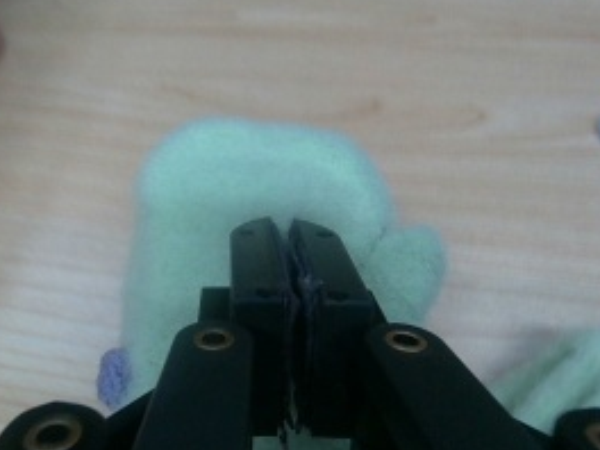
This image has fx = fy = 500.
The spot at pixel (505, 307) is at a depth of 17 centimeters.
The spot at pixel (407, 242) is at a depth of 17 centimeters.
The spot at pixel (39, 176) is at a depth of 19 centimeters.
The spot at pixel (560, 194) is at a depth of 20 centimeters.
The spot at pixel (457, 180) is at a depth of 20 centimeters.
The spot at pixel (37, 360) is at a depth of 15 centimeters.
